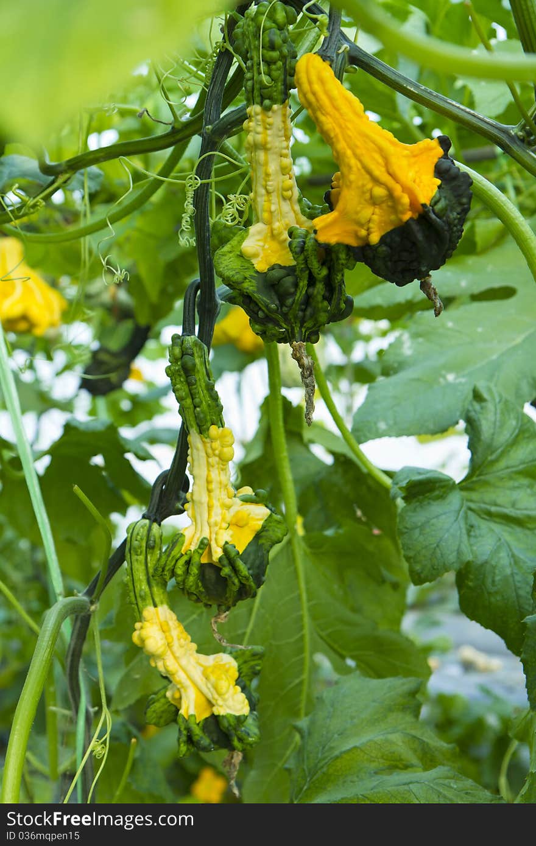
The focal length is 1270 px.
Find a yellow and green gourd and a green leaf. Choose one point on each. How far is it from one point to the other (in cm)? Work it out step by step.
Yellow and green gourd: at (212, 495), depth ≈ 62.7 cm
Green leaf: at (374, 750), depth ≈ 81.2 cm
Difference across the image ≈ 19.9 cm
Depth difference = 81.2 - 62.7 = 18.5 cm
Straight-line distance = sqrt(difference across the image^2 + depth difference^2) = sqrt(19.9^2 + 18.5^2) = 27.2 cm
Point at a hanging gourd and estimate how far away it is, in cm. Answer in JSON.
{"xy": [384, 185], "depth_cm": 56.5}
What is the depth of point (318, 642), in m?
0.995
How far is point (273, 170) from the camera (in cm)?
58.7
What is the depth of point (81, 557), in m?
1.165
